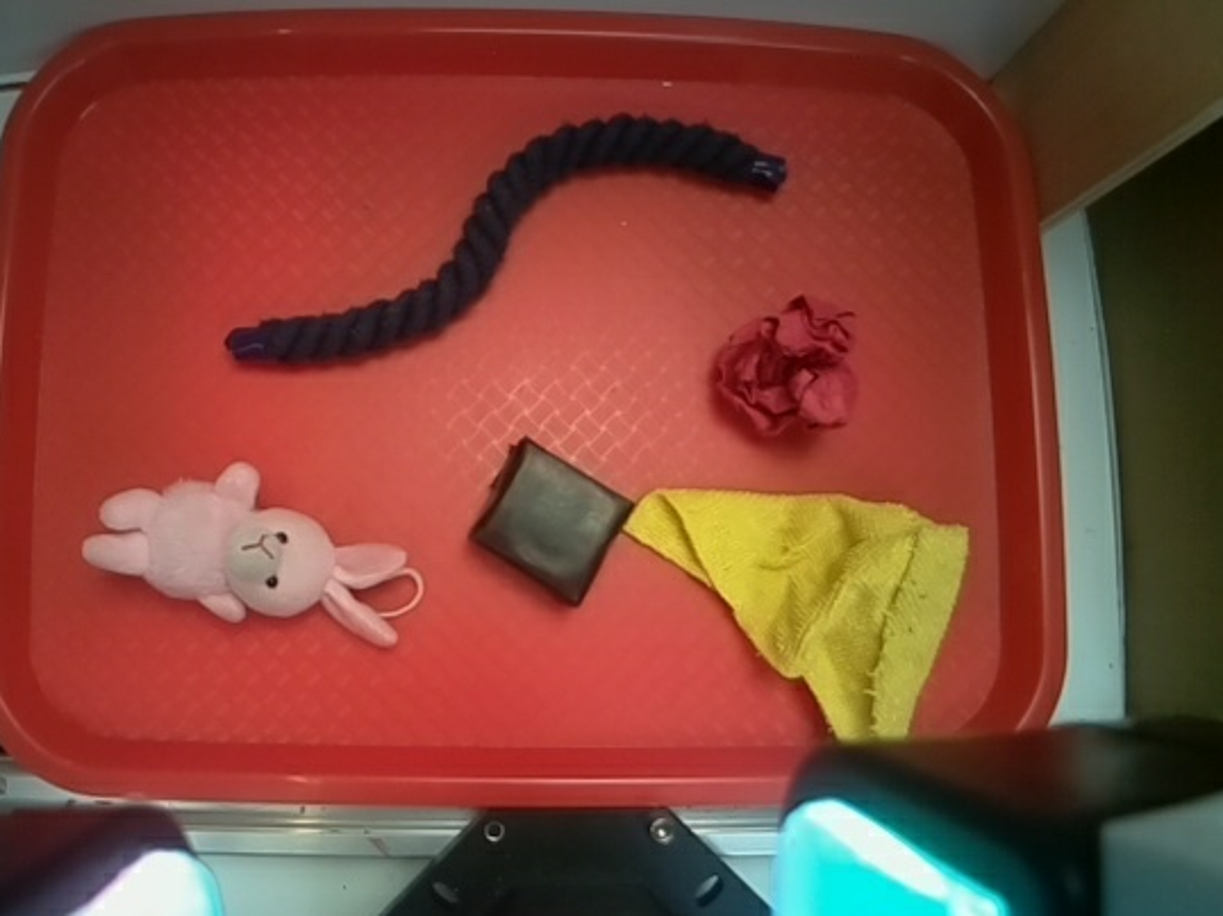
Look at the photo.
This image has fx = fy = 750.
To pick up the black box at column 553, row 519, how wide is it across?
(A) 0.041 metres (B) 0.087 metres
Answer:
(A) 0.041 metres
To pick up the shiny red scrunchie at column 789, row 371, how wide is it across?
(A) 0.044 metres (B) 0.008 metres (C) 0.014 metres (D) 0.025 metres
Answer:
(A) 0.044 metres
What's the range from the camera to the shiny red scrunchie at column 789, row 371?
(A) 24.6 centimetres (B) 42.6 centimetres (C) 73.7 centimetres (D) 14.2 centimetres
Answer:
(A) 24.6 centimetres
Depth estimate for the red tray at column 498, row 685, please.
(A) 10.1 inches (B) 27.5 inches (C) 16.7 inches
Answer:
(A) 10.1 inches
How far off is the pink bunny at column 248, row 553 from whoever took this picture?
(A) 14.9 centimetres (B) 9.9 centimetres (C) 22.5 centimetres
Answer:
(C) 22.5 centimetres
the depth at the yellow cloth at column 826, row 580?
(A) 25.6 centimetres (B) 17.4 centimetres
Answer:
(A) 25.6 centimetres
